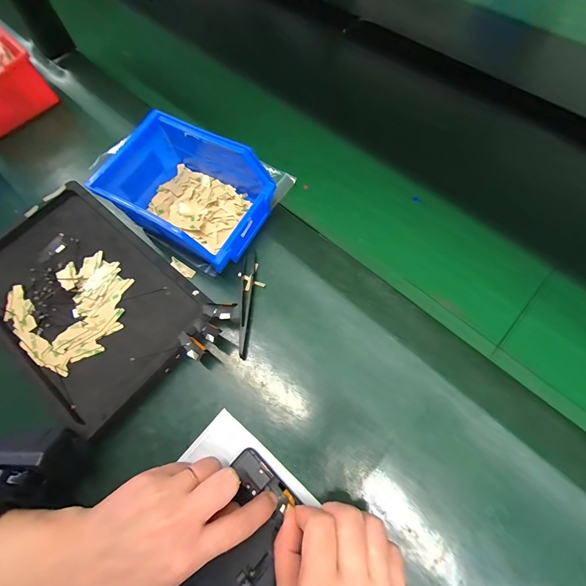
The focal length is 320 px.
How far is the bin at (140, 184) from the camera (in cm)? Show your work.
Edge pixels: (124, 142), (257, 232)
Physical size across the view ≈ 16.6 cm
Size in pixels = √((257 − 124)² + (232 − 142)²) = 161 px
Distance = focal length × physical size / size in pixels = 320 × 16.6 / 161 = 33.0 cm
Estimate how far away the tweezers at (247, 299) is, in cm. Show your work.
Edge pixels: (253, 250), (239, 357)
Physical size across the view ≈ 10.5 cm
Size in pixels = √((253 − 239)² + (357 − 250)²) = 108 px
Distance = focal length × physical size / size in pixels = 320 × 10.5 / 108 = 31.1 cm
